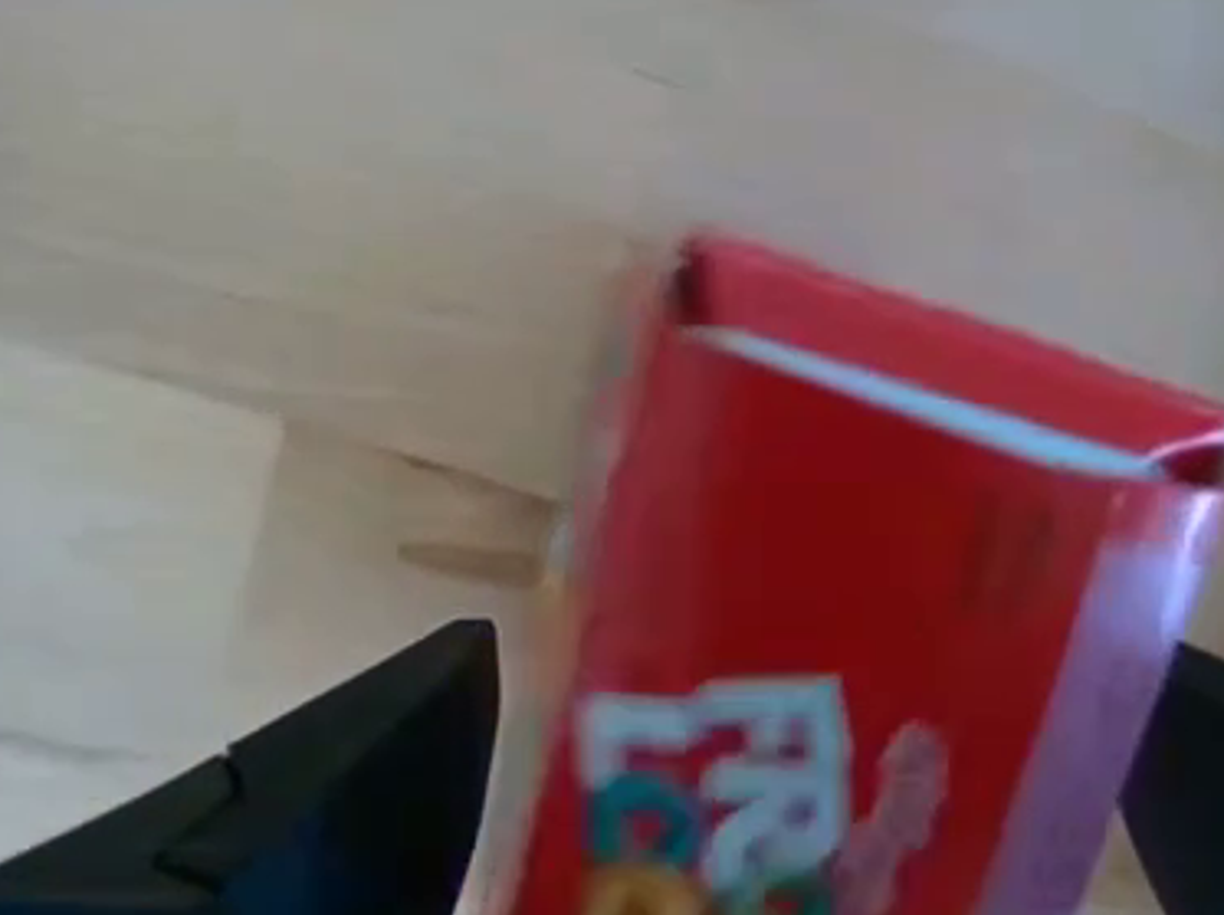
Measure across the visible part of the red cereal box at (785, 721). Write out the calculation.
Actual span ~ 3.6 cm
Edges: (578, 652), (1104, 828)
Span in the image = sqrt((1104 - 578)**2 + (828 - 652)**2) = 555 px
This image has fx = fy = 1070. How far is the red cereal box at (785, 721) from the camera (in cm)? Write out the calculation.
Depth = focal length * actual span / span in the image = 1070 * 3.6 / 555 = 6.9 cm
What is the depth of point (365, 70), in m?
0.169
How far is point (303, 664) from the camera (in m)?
0.187
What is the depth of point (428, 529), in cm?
18.5
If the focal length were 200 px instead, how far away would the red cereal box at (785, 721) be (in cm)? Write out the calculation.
Depth = focal length * actual span / span in the image = 200 * 3.6 / 555 = 1.3 cm
